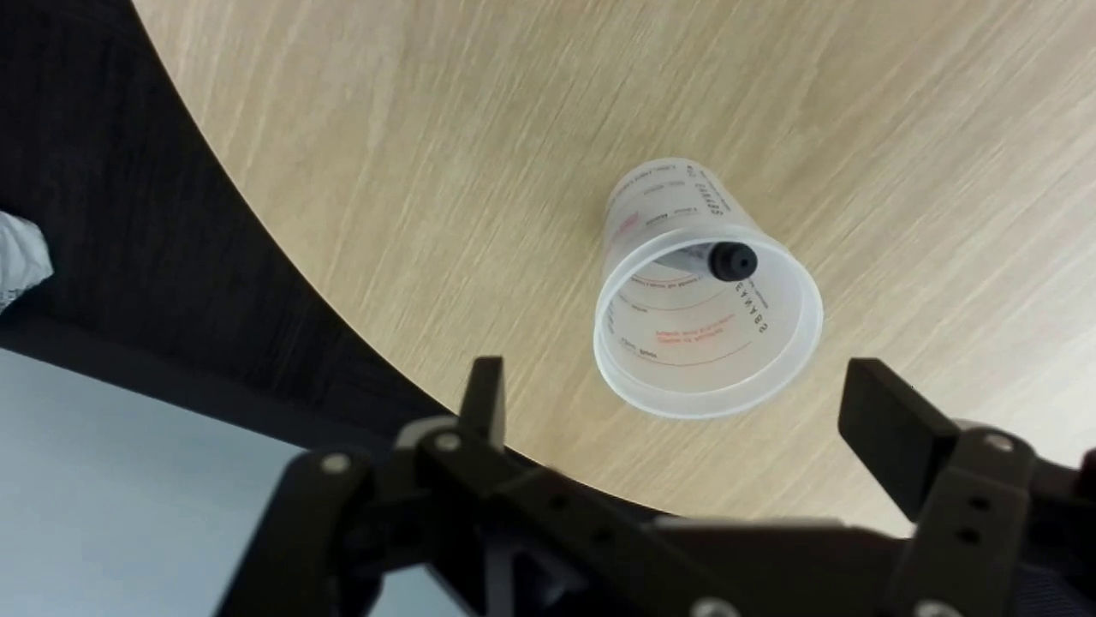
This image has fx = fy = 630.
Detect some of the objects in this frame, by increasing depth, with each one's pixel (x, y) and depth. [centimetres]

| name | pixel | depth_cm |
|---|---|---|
| translucent plastic cup | [670, 343] | 28.8 |
| white plastic bag | [25, 260] | 112.3 |

